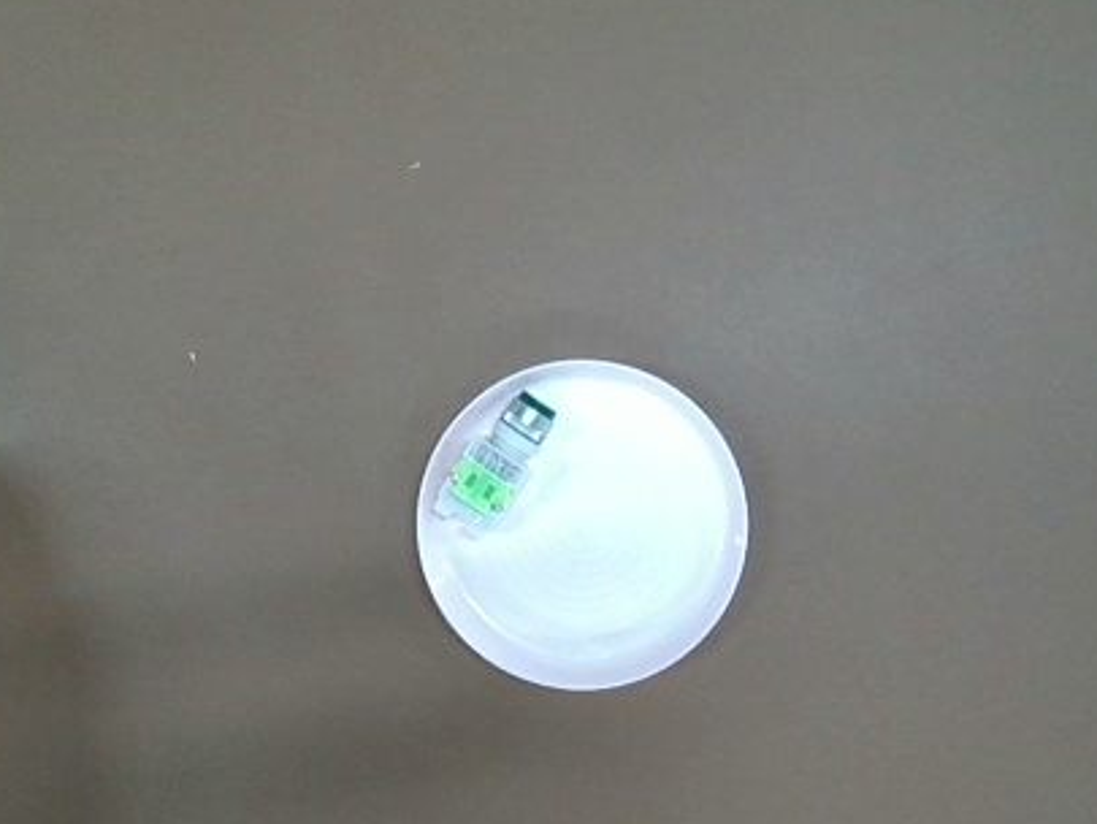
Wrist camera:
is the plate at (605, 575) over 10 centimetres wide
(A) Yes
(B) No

(A) Yes

